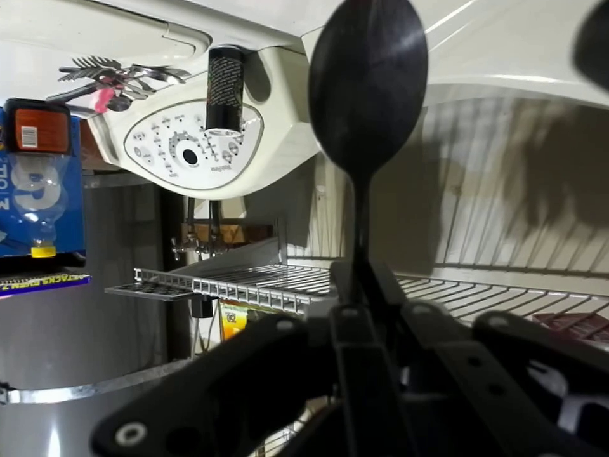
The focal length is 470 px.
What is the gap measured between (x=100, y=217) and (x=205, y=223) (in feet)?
0.930

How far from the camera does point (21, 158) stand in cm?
73.3

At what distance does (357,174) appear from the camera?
157 mm

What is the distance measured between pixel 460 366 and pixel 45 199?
2.725 feet

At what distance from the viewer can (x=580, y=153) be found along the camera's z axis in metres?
0.637

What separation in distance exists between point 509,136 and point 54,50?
2.003 feet

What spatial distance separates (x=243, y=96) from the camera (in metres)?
0.525

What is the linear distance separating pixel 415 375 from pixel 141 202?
51.23 inches

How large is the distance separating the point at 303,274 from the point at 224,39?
1.946ft

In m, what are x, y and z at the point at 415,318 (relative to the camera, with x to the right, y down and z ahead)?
(0.029, 0.024, 0.125)

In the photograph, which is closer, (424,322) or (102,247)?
(424,322)

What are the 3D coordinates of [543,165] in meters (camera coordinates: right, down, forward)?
(0.332, -0.088, 0.671)

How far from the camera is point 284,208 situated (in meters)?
1.066

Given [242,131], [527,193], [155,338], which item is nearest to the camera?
[242,131]

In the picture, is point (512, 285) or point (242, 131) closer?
point (242, 131)

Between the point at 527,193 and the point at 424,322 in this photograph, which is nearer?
the point at 424,322

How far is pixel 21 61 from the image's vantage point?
52.3 centimetres

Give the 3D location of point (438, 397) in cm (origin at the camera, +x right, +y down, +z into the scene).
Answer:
(2.8, 3.5, 9.8)

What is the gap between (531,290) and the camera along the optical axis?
0.681 metres

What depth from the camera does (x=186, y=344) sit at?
4.688ft

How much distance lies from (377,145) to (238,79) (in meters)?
0.398

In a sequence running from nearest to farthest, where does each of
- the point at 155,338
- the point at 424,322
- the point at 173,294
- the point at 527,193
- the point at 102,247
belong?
the point at 424,322
the point at 527,193
the point at 173,294
the point at 102,247
the point at 155,338

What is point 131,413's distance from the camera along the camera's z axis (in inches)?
3.41
